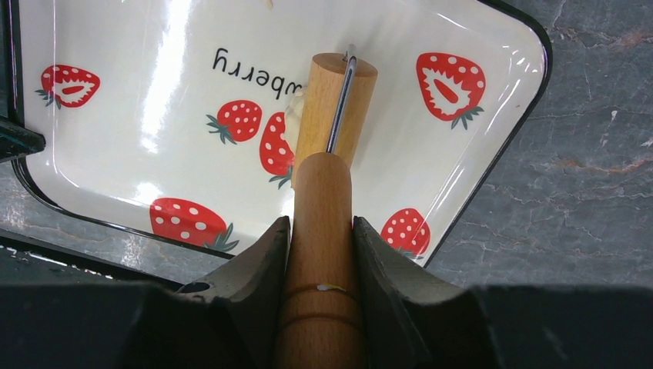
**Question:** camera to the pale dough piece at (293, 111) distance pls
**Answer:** 25 centimetres.

